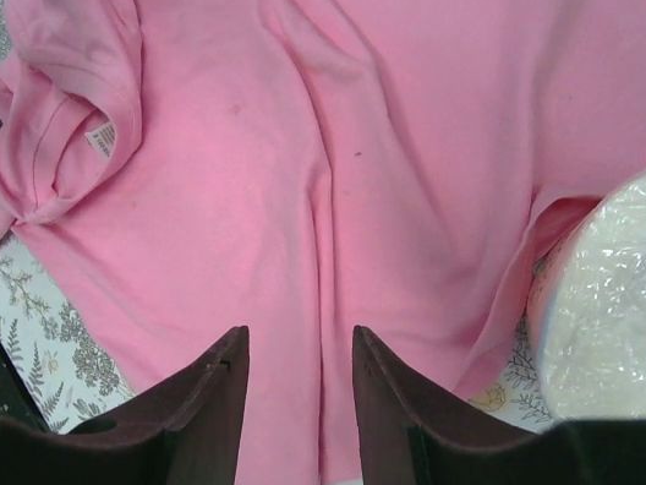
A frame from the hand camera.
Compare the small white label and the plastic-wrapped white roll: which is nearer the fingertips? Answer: closer: the plastic-wrapped white roll
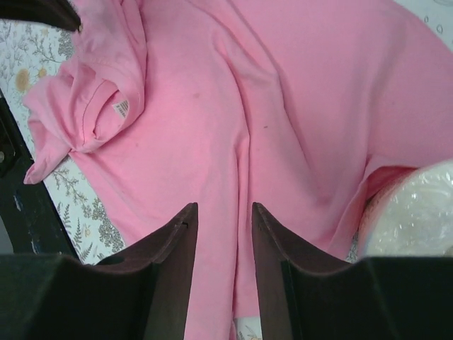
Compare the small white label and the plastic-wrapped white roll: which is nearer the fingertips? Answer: closer: the plastic-wrapped white roll
